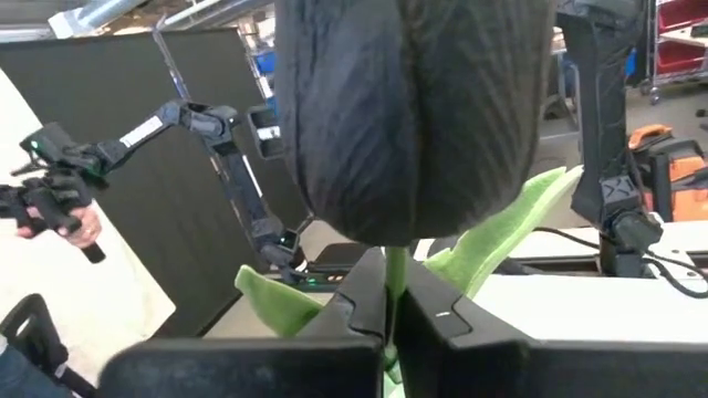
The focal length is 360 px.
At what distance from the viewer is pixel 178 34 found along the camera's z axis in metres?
2.279

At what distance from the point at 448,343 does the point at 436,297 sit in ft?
0.052

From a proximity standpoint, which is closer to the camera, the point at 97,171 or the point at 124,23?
the point at 97,171

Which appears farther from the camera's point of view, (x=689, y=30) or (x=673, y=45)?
(x=673, y=45)

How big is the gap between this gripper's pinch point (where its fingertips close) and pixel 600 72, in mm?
469

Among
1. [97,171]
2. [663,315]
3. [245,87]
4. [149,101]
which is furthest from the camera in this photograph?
[245,87]

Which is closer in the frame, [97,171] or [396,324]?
[396,324]

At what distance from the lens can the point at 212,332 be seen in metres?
2.158

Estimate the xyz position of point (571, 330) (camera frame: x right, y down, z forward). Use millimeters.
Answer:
(293, 174, 482)

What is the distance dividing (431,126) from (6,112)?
2079 millimetres

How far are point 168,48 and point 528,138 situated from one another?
2606 mm

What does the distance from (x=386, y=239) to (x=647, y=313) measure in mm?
564

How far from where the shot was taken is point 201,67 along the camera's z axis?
2438 millimetres

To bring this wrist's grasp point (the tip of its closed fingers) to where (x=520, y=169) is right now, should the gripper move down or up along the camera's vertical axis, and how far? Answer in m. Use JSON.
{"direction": "up", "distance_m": 0.025}

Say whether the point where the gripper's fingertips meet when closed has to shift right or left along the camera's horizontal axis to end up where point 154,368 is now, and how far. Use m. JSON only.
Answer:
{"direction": "left", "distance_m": 0.031}

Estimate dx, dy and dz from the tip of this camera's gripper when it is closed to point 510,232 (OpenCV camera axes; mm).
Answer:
(47, -7, 23)

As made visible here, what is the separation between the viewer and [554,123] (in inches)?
105.32

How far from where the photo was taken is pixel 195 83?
236.9 centimetres

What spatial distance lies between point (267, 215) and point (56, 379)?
87.6 cm

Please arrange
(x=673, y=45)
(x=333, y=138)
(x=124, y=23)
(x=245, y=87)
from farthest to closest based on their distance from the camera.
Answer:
(x=124, y=23)
(x=673, y=45)
(x=245, y=87)
(x=333, y=138)

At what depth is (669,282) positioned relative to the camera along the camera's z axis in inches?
19.42

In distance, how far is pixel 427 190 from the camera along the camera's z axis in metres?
0.069

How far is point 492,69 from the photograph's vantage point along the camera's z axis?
61mm

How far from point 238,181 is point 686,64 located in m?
4.576

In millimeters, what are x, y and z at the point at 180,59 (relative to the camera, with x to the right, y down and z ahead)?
(-1120, -913, 2273)

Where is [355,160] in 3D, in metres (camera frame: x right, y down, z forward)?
(0.000, -0.008, 0.067)

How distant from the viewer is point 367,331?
0.060m
